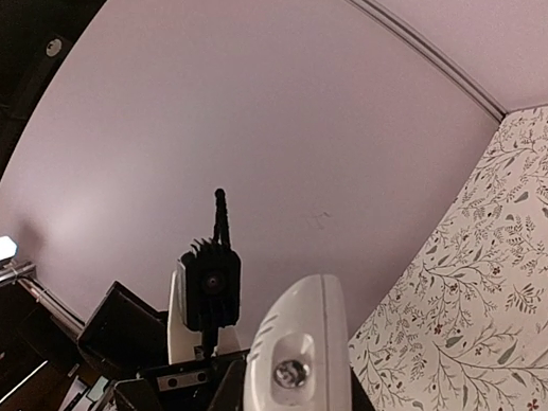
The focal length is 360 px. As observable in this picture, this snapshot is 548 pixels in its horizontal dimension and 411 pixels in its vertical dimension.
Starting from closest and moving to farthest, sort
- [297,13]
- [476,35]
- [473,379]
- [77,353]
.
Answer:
[473,379], [476,35], [297,13], [77,353]

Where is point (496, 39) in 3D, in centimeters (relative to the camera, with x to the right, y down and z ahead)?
(40.9, -30.2, 52.9)

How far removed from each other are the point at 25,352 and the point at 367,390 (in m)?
5.716

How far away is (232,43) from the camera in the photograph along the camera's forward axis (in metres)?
0.736

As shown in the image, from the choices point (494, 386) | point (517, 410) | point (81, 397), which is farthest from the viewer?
point (81, 397)

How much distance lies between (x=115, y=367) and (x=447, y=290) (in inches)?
19.72

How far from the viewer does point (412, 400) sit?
0.434 meters

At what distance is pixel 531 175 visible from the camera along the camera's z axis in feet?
1.597

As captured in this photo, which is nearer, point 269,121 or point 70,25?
point 269,121

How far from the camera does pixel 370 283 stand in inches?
30.86

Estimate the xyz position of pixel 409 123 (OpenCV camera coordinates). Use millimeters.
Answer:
(300, -180, 749)

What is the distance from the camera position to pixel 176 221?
77.7 cm

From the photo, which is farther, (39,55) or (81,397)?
(81,397)

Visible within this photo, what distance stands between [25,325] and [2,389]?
4971 millimetres

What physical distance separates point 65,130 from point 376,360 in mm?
839

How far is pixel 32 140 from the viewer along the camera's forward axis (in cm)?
76.3

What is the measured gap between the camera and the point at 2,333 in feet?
12.076

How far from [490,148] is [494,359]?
48.7 centimetres

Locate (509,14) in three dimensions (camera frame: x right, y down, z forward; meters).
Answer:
(0.384, -0.309, 0.445)

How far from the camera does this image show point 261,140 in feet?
2.484

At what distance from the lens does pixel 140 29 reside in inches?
28.83

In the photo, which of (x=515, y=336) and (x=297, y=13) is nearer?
(x=515, y=336)

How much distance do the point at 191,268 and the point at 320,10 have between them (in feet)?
2.366
